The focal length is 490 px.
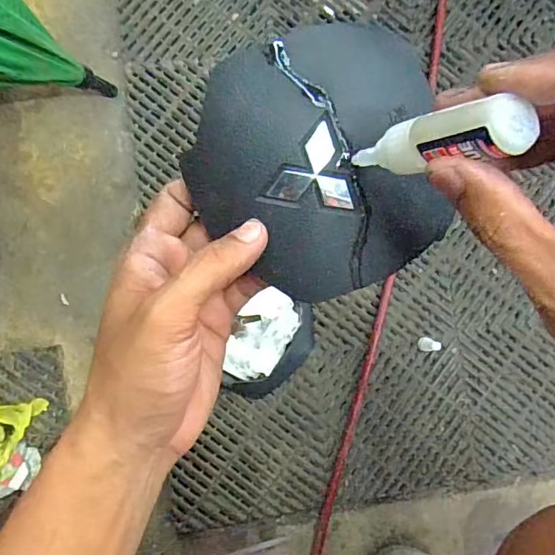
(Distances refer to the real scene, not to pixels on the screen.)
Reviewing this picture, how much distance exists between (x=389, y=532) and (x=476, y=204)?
605 millimetres

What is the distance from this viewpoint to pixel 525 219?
17.3 cm

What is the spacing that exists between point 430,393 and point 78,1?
71.6cm

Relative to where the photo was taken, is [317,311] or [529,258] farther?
[317,311]

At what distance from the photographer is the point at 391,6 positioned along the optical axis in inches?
27.83

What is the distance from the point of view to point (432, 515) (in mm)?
653

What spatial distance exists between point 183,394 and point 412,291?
49.8cm

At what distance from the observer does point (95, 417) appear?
0.729ft

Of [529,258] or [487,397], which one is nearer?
[529,258]

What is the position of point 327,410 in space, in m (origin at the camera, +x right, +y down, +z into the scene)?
(0.067, 0.177, 0.646)

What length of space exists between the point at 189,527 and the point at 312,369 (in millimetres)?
251

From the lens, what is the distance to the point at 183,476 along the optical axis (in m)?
0.618

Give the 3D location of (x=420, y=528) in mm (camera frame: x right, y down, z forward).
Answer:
(195, 342, 652)

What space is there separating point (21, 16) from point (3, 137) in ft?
0.583

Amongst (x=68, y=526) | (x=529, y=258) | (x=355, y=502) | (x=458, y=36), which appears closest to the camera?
(x=529, y=258)

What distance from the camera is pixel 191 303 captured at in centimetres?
22.2

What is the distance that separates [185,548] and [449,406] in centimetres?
39.2

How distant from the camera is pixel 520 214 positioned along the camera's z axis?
0.567 ft

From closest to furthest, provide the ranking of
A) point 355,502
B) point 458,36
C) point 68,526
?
point 68,526, point 355,502, point 458,36

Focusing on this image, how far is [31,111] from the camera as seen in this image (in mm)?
663

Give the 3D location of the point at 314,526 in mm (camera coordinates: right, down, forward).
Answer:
(49, 329, 637)

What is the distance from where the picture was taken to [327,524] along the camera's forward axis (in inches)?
24.80
